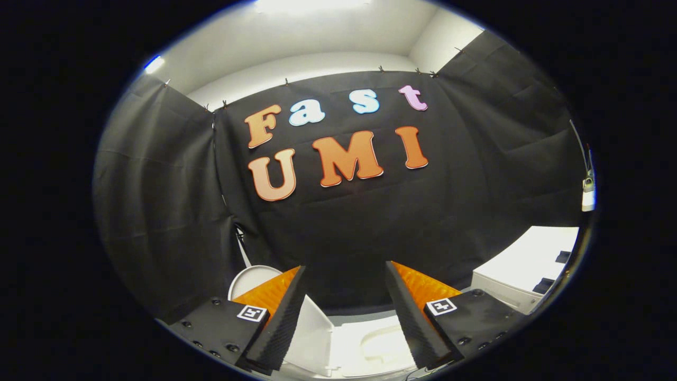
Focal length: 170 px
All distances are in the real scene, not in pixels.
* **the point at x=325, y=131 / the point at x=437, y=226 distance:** 104 centimetres
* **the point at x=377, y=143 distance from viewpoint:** 105 centimetres
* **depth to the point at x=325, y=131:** 105 centimetres
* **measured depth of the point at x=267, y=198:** 106 centimetres
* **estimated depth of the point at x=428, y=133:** 105 centimetres
